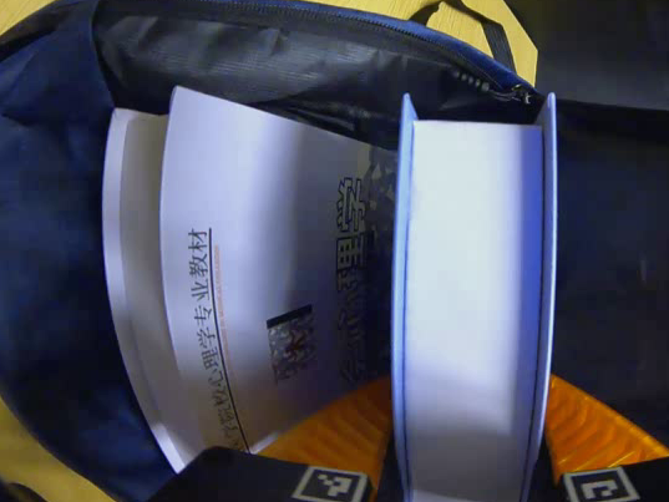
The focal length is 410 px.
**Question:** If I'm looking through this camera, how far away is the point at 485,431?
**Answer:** 10 centimetres

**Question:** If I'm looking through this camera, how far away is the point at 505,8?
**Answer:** 38 centimetres

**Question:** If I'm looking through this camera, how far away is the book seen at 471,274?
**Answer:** 10 centimetres

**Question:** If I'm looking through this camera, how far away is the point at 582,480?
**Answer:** 6 centimetres

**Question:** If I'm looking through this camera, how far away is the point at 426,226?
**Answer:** 10 centimetres

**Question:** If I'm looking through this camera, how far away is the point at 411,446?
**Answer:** 10 centimetres

